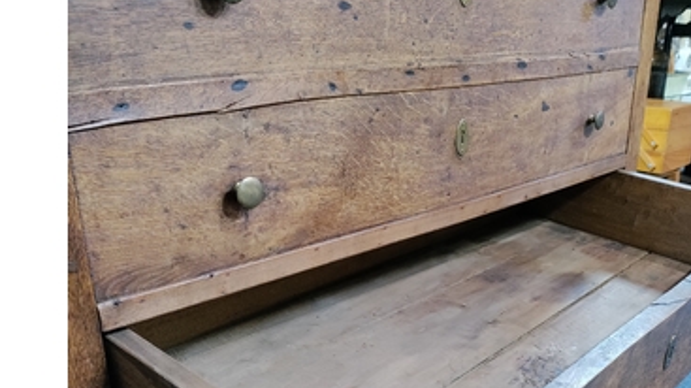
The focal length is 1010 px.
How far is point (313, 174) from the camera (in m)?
1.47
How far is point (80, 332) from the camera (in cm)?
128.4
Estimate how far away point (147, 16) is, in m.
1.23
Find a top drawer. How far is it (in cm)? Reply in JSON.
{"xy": [322, 2], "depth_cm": 139.3}
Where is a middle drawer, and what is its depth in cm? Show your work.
Pixel: (330, 170)
Edges: (87, 215), (629, 113)
Apparent size = sqrt((629 - 87)^2 + (215 - 113)^2) = 552 px
True size ≈ 80.7 cm
Depth = focal length * true size / apparent size = 1010 * 80.7 / 552 = 147.7 cm
